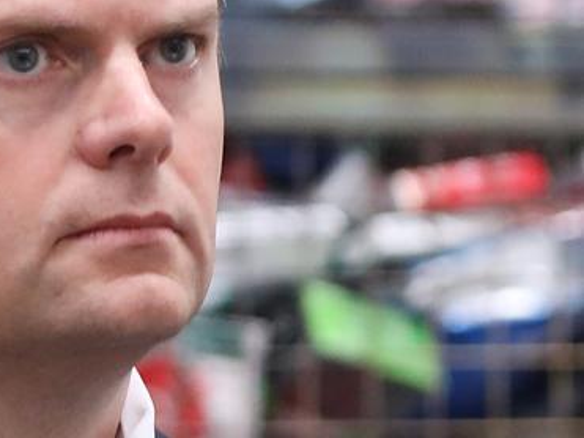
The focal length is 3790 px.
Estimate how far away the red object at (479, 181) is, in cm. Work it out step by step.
Endpoints: (389, 195), (549, 171)
Real span ≈ 29.8 cm
Span in pixels = √((549 - 389)² + (195 - 171)²) = 162 px
Depth = focal length × real span / span in pixels = 3790 × 29.8 / 162 = 697.2 cm
